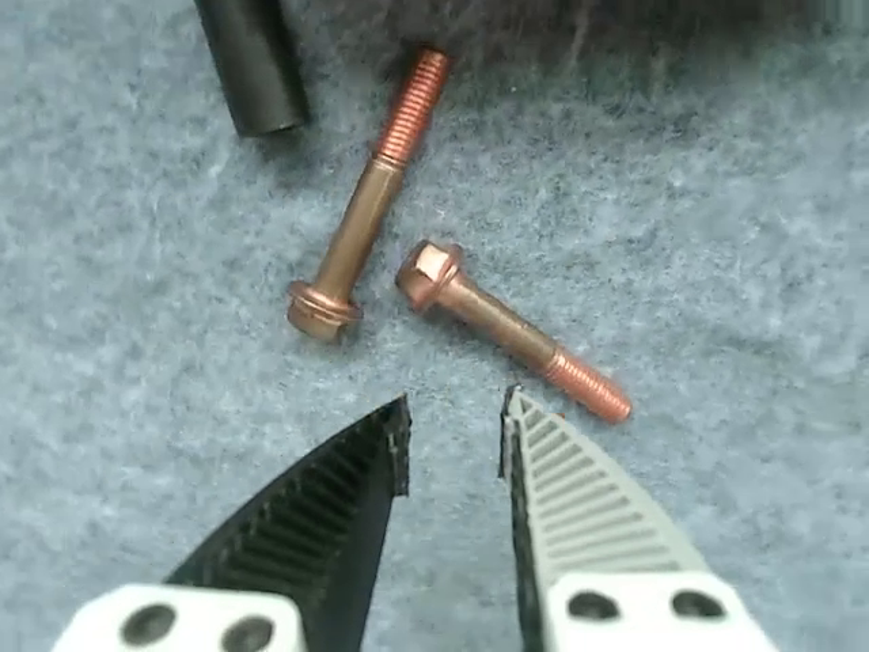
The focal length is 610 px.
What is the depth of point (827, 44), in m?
0.148
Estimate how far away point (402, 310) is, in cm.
16.6
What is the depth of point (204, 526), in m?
0.184
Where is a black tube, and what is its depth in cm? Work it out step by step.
Position in the image: (253, 65)
Edge pixels: (218, 72), (294, 48)
Span in pixels = sqrt((294 - 218)^2 + (72 - 48)^2) = 80 px
Real span: about 1.8 cm
Depth = focal length * real span / span in pixels = 610 * 1.8 / 80 = 13.7 cm
